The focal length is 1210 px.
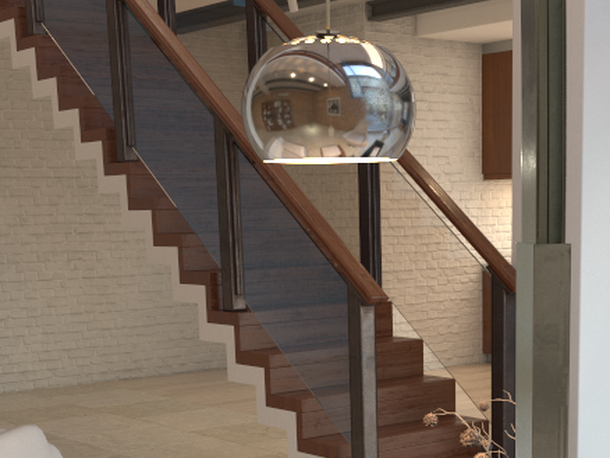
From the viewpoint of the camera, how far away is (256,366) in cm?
600

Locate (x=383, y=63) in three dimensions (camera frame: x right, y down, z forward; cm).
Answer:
(14, -28, 224)

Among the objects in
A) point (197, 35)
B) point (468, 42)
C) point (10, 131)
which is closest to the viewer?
point (197, 35)

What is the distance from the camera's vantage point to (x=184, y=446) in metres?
7.51

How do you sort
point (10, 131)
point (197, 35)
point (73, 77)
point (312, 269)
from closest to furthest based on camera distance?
point (312, 269) → point (73, 77) → point (197, 35) → point (10, 131)

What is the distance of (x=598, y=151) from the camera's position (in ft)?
18.6

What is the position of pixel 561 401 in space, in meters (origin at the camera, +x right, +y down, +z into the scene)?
(0.10, 0.07, 0.48)

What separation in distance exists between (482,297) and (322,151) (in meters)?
3.96

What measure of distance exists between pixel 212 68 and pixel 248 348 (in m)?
2.39

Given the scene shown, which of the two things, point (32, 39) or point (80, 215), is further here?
point (80, 215)

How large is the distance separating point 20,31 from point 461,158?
4.42 metres

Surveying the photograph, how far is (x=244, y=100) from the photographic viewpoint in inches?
90.4

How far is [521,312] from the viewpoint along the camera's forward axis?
50 cm

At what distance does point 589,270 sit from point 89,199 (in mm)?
5879

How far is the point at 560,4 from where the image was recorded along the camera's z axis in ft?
1.60

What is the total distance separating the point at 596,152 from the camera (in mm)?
5667

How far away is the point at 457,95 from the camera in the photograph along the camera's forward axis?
36.1ft

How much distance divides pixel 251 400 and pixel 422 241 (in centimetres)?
334

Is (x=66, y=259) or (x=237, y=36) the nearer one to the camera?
(x=237, y=36)

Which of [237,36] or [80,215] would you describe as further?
[80,215]

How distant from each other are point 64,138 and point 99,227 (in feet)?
2.49

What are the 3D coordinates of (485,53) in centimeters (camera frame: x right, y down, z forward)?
(159, -150, 1115)

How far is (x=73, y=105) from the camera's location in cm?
740
